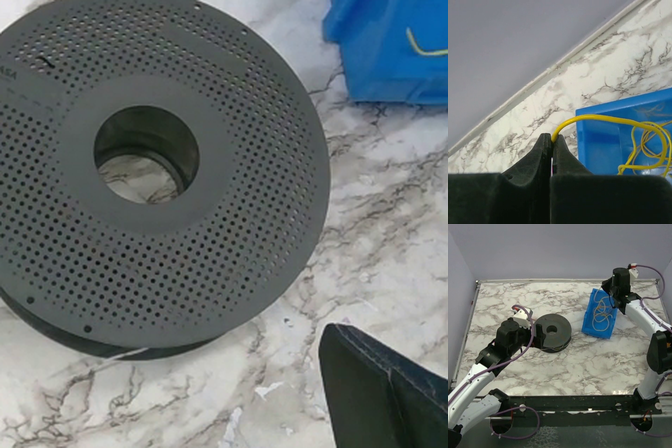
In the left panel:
Looking through the camera, point [362, 61] is about 15.7 in away.
Comparing how far the black perforated spool at [37, 185] and point [390, 9] are from the camera, the nearer is the black perforated spool at [37, 185].
Point [248, 285] is at a depth of 12.1 in.
From where the picture was taken, point [115, 426] is about 13.0 in away.
The range from the camera to point [380, 150] is 17.0 in.
Of point [234, 102] and point [361, 247], the more remote from the camera is point [361, 247].
